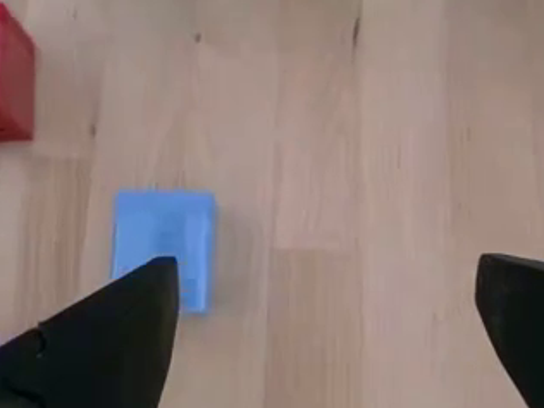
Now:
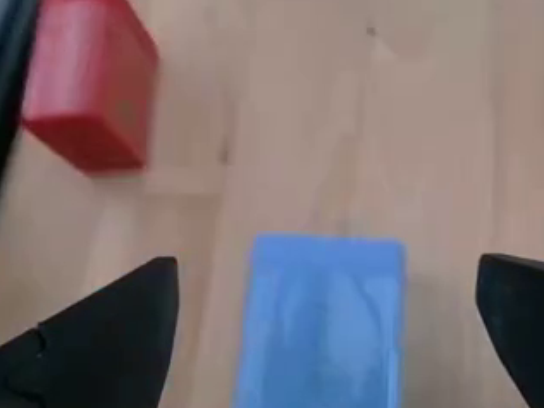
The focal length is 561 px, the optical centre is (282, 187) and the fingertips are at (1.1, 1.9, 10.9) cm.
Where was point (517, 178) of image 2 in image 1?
[289, 149]
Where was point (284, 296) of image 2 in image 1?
[140, 233]
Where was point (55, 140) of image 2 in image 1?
out of view
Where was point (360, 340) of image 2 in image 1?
[186, 254]
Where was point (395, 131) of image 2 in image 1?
[212, 114]
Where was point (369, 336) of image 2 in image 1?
[191, 252]
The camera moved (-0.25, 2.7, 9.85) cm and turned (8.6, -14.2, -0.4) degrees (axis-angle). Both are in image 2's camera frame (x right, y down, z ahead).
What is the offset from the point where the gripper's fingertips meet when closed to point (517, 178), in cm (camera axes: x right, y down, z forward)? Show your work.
Same point in image 1: (289, 149)
Lens distortion: small
Corrected for the turn = (289, 149) rotated by (-8.6, 14.2, 0.4) degrees = (432, 235)
Parallax in x = 432 - 517 = -85 px
Pixels from centre = 432 - 282 = 150 px
Depth = (focal length · move right - pixels from centre · move ahead) / parallax = (561 · (-0.25) - 150 · 9.85) / (-85) = (-140.25 - 1477.5) / (-85) = -1617.75 / (-85) = 19.0 cm
Right of the camera = (x - centre x) · depth / focal length = (517 - 282) · 19.0 / 561 = 8.0 cm
Down from the camera = (y - centre y) · depth / focal length = (178 - 187) · 19.0 / 561 = -0.3 cm
From the fingertips = (right, down, depth) - fingertips = (8.0, -0.3, 19.0) - (1.1, 1.9, 10.9) = (6.9, -2.2, 8.1) cm
Would closing now pinch that exact spot? no
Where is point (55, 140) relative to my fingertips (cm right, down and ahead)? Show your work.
Same point in image 1: out of view, so can't triangulate
Depth by eye ≈ 18.9 cm
Right of the camera = (x - centre x) · depth / focal length = (55 - 282) · 18.9 / 561 = -7.6 cm
Down from the camera = (y - centre y) · depth / focal length = (140 - 187) · 18.9 / 561 = -1.6 cm
From the fingertips = (right, down, depth) - fingertips = (-7.6, -1.6, 18.9) - (1.1, 1.9, 10.9) = (-8.7, -3.5, 8.0) cm
Would closing now pinch that exact spot? no
